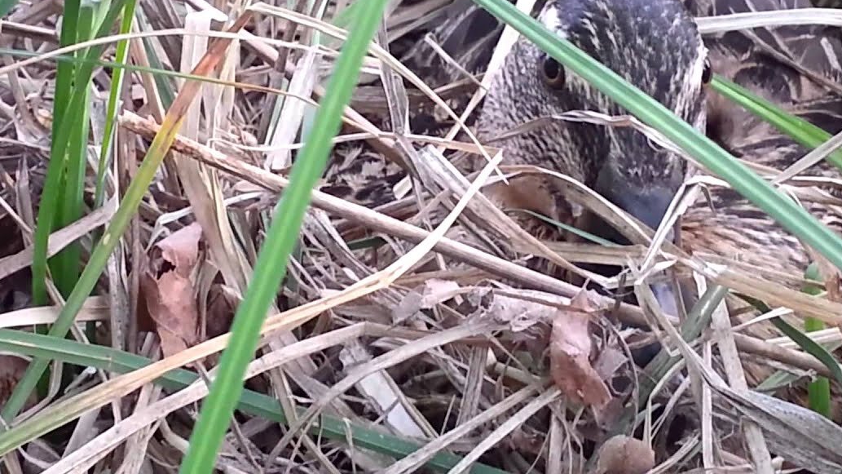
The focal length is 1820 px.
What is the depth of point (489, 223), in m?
0.432
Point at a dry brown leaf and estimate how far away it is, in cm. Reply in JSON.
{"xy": [585, 359], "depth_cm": 41.3}
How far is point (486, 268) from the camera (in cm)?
42.0
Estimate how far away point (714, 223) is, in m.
0.567
